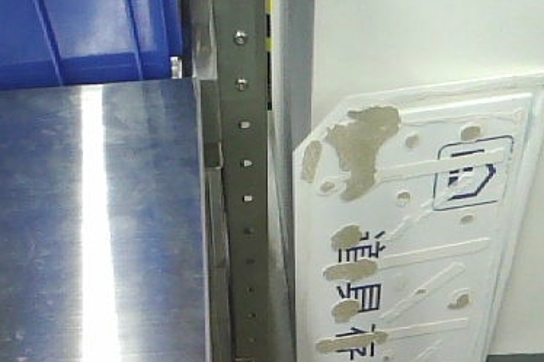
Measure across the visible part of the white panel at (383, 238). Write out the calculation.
Physical size ≈ 30.1 cm
Endpoints: (297, 232), (514, 247)
Apparent size = √((514 - 297)² + (247 - 232)²) = 218 px
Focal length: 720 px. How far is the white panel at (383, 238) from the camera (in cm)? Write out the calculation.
Depth = focal length × physical size / apparent size = 720 × 30.1 / 218 = 99.4 cm
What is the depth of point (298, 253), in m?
0.935
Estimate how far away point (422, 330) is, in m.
1.043
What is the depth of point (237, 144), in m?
0.774
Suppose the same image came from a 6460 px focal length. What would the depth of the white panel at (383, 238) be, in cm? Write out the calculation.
Depth = focal length × physical size / apparent size = 6460 × 30.1 / 218 = 892.0 cm
